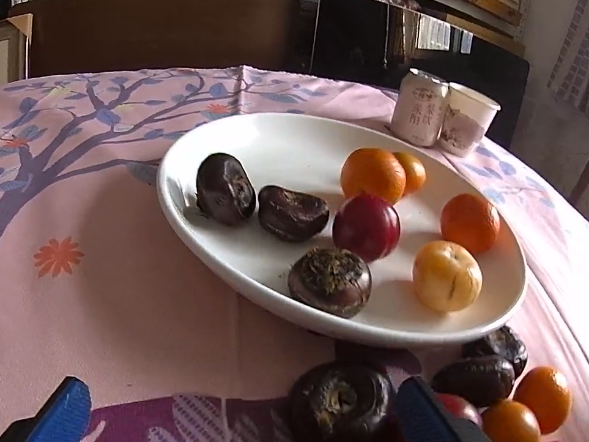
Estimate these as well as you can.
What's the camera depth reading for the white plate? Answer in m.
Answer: approximately 0.313 metres
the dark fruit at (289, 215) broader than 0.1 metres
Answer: no
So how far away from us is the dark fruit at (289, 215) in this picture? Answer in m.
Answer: approximately 0.210 metres
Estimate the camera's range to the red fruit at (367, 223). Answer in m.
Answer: approximately 0.200 metres
